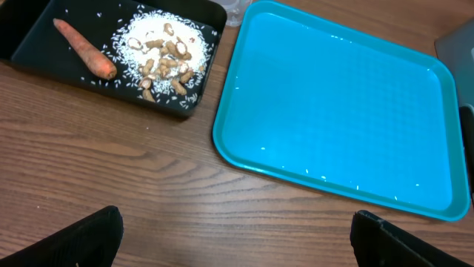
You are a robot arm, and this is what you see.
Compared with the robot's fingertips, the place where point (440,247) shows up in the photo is lower.
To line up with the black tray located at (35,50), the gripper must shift left.
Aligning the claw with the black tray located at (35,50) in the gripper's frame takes 277 millimeters left and 31 millimeters up.
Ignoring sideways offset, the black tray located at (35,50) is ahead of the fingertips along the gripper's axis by 270 millimeters.
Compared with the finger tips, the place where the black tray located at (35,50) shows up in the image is higher.
